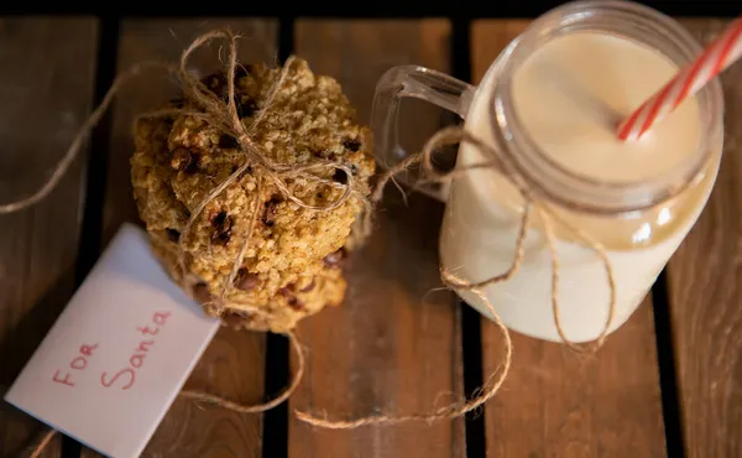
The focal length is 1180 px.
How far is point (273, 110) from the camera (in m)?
0.37
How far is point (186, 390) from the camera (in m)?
0.41
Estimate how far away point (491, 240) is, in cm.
36.1
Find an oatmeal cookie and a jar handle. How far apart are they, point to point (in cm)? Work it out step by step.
Oatmeal cookie: pixel (280, 220), depth ≈ 35.7 cm
Jar handle: pixel (390, 113), depth ≈ 39.2 cm
Offset in the image plane ≈ 4.9 cm
Depth offset = 39.2 - 35.7 = 3.5 cm
Distance = sqrt(offset in the image plane^2 + depth offset^2) = sqrt(4.9^2 + 3.5^2) = 6.0 cm
